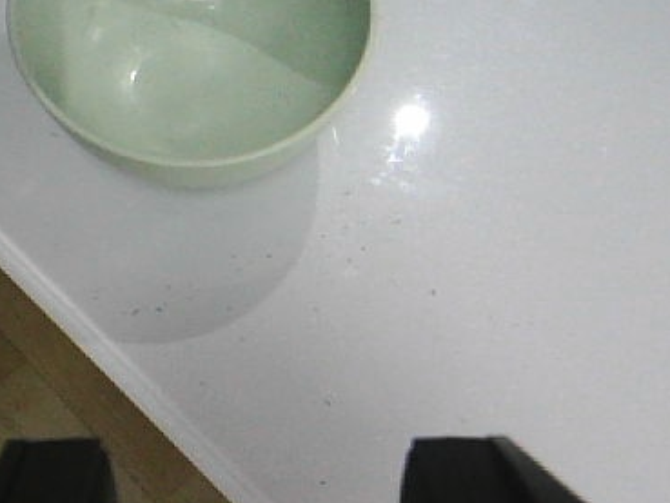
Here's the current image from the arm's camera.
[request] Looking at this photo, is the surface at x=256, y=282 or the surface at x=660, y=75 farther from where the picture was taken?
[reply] The surface at x=660, y=75
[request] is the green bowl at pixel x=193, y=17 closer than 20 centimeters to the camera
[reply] No
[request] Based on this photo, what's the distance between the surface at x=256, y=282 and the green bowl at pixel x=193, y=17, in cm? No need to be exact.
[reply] 12 centimeters
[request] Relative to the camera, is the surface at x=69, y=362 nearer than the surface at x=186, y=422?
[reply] No
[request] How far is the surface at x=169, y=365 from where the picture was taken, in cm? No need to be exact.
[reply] 33 centimeters
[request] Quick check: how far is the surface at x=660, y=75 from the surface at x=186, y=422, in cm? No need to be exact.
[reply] 26 centimeters
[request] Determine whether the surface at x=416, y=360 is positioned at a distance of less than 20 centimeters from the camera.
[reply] No
